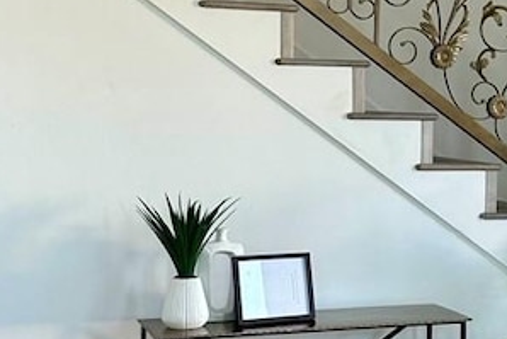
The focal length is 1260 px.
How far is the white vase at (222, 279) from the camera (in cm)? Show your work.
Endpoints: (227, 227), (212, 318)
Actual size ≈ 33.0 cm
Apparent size = √((227 - 212)² + (318 - 227)²) = 92 px
Depth = focal length × actual size / apparent size = 1260 × 33.0 / 92 = 452.0 cm
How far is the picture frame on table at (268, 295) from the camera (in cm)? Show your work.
Endpoints: (233, 291), (313, 291)
Actual size ≈ 27.1 cm
Apparent size = 313 - 233 = 80 px
Depth = focal length × actual size / apparent size = 1260 × 27.1 / 80 = 426.8 cm
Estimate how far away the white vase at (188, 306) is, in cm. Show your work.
Endpoints: (185, 277), (185, 331)
Actual size ≈ 17.3 cm
Apparent size = 331 - 277 = 54 px
Depth = focal length × actual size / apparent size = 1260 × 17.3 / 54 = 403.7 cm
